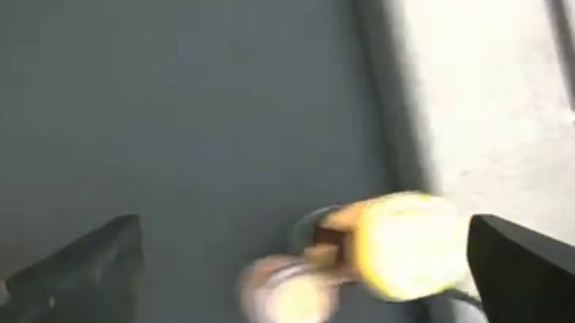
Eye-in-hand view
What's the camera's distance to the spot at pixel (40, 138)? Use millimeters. 293 millimeters
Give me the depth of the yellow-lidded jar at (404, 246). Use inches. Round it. 10 inches
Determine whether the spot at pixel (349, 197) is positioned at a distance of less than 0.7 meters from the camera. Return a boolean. true
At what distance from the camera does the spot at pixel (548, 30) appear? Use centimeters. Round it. 155 centimeters
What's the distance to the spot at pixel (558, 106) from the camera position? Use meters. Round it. 1.54 meters
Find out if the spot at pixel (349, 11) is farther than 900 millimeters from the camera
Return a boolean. false
